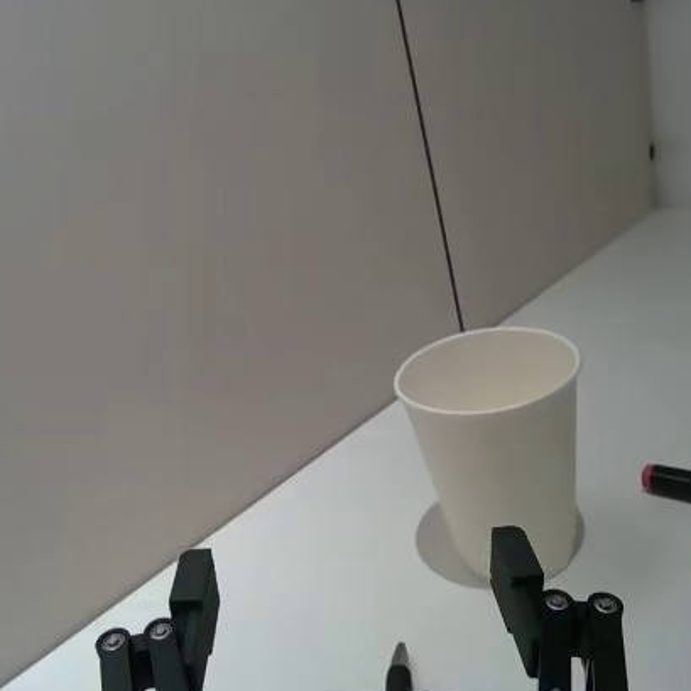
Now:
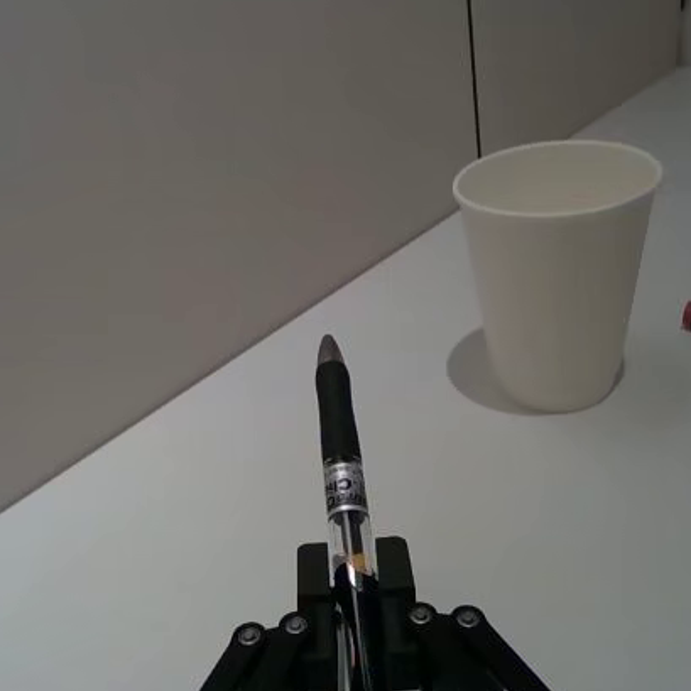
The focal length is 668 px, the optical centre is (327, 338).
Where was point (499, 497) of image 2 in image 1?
[453, 683]
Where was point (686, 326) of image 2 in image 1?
[646, 489]
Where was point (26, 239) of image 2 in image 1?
[18, 436]
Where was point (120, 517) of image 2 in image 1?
out of view
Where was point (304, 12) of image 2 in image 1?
[276, 212]
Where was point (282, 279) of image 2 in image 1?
[267, 448]
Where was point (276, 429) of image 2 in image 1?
[249, 608]
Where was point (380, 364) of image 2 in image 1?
[354, 534]
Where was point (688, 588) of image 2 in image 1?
out of view
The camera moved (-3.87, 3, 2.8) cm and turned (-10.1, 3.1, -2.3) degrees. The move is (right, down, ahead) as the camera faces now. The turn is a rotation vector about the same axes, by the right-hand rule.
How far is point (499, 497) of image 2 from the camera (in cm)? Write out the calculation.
In image 1: (453, 683)
Lens distortion: small
Corrected for the turn = (453, 683) rotated by (10.1, -3.1, 2.3) degrees = (398, 547)
Disparity in x = 398 - 499 = -101 px
Pixels from centre = 398 - 327 = 71 px
Depth = (focal length · move right - pixels from centre · move ahead) / disparity = (668 · (-3.87) - 71 · 2.8) / (-101) = (-2585.16 - 198.8) / (-101) = -2783.96 / (-101) = 27.6 cm
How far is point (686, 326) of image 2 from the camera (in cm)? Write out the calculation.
In image 1: (646, 489)
Lens distortion: small
Corrected for the turn = (646, 489) rotated by (10.1, -3.1, 2.3) degrees = (592, 378)
Disparity in x = 592 - 686 = -94 px
Pixels from centre = 592 - 327 = 265 px
Depth = (focal length · move right - pixels from centre · move ahead) / disparity = (668 · (-3.87) - 265 · 2.8) / (-94) = (-2585.16 - 742) / (-94) = -3327.16 / (-94) = 35.4 cm
